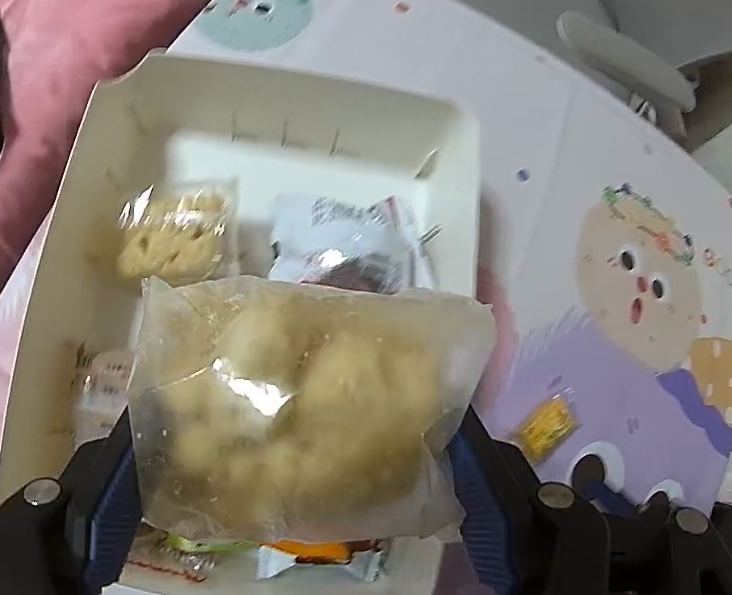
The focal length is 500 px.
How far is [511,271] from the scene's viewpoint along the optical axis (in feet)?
1.25

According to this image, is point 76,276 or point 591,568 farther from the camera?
point 76,276

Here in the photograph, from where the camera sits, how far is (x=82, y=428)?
0.822 ft

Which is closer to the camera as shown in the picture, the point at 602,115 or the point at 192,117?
the point at 192,117

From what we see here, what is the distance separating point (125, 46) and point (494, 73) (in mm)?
429

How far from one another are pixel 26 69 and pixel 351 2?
0.40 metres

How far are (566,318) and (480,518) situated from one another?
330 millimetres

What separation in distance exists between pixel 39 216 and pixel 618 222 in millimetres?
614

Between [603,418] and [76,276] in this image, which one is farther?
[603,418]

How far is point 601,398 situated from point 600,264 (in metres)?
0.11

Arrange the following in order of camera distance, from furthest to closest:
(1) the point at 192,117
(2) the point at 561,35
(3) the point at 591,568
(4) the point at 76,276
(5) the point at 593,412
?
1. (2) the point at 561,35
2. (5) the point at 593,412
3. (1) the point at 192,117
4. (4) the point at 76,276
5. (3) the point at 591,568

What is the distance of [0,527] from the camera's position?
0.191ft

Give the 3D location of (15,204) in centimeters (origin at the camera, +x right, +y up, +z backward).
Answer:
(-38.5, 10.1, -44.6)

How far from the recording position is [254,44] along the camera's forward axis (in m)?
0.38

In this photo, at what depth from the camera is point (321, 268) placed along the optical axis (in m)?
0.29

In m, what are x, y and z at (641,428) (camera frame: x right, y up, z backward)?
(0.246, -0.115, -0.380)

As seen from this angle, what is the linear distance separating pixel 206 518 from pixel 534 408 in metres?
0.31

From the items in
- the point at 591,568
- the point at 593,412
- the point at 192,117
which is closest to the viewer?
the point at 591,568

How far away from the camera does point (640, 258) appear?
0.41 m

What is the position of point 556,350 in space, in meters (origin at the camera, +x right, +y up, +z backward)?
(0.152, -0.043, -0.374)

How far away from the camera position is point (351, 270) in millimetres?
292

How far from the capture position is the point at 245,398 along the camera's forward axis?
9.2cm

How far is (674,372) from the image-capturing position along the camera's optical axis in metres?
0.40
